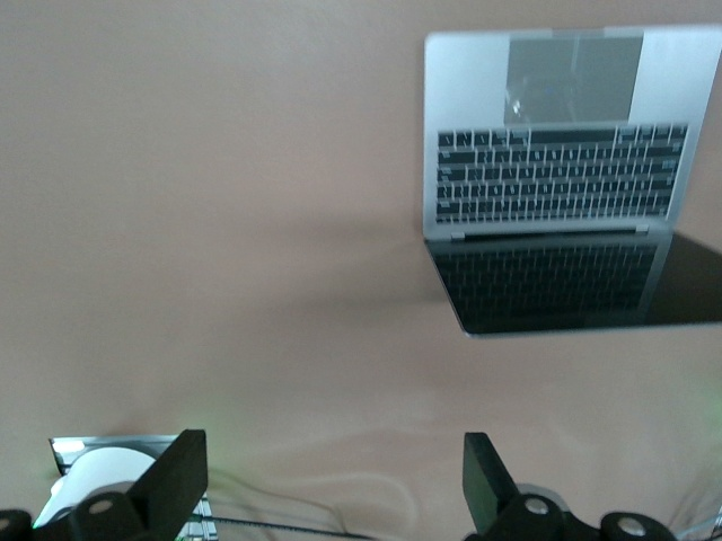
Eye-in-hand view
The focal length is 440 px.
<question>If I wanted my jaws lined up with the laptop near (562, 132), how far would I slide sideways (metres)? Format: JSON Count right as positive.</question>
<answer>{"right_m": 0.222}</answer>
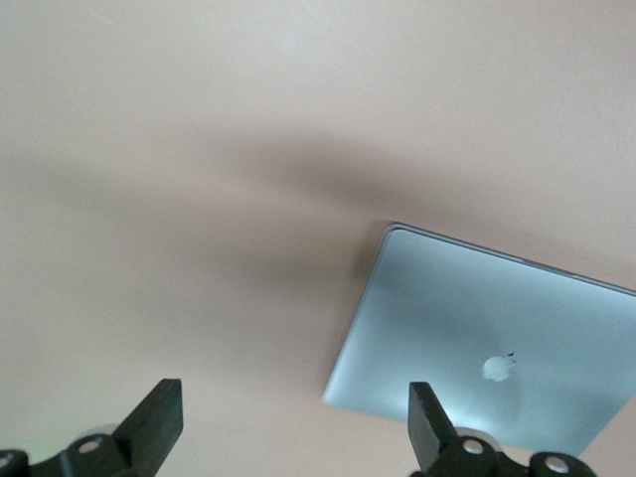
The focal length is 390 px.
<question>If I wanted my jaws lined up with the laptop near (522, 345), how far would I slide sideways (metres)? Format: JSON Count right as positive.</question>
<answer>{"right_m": 0.206}</answer>
